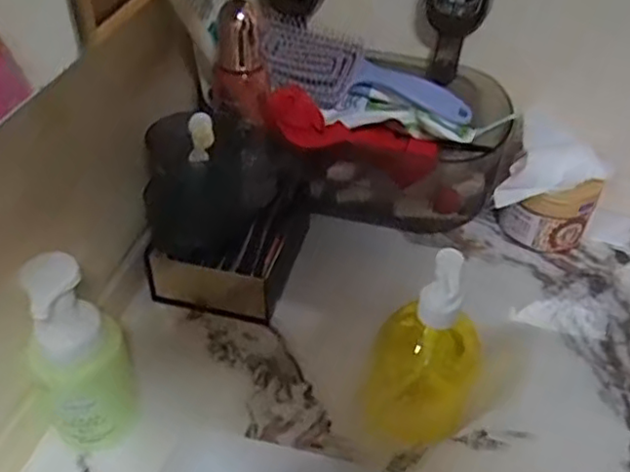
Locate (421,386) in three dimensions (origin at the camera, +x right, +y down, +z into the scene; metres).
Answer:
(0.089, 0.126, 0.539)

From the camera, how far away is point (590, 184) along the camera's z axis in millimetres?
669

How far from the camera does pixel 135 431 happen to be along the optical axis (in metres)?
0.516

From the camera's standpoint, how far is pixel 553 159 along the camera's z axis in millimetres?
680

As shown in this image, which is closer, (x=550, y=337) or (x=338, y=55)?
(x=550, y=337)

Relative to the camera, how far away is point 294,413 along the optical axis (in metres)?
0.544

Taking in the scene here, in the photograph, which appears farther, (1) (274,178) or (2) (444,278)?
(1) (274,178)

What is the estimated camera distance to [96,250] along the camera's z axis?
1.804 feet

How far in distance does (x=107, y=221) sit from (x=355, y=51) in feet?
0.988

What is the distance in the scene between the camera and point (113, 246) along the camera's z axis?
0.569m

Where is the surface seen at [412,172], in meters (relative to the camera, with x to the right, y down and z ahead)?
(0.097, -0.063, 0.654)

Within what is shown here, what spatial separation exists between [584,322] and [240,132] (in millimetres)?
380

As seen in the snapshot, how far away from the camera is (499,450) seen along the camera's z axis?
0.527 metres

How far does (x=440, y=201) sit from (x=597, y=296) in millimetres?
191

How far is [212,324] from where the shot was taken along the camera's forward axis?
61.7 cm

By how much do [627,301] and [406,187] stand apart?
26.3 centimetres

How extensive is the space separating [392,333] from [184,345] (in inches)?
7.70

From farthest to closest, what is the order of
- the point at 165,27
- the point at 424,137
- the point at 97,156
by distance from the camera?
1. the point at 424,137
2. the point at 165,27
3. the point at 97,156

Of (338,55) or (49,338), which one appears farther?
(338,55)

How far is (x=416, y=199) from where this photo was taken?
677 mm

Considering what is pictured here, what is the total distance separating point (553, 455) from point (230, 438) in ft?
0.878

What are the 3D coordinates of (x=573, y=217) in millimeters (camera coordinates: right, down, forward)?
(276, -19, 690)

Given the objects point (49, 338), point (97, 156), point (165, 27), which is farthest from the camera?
point (165, 27)
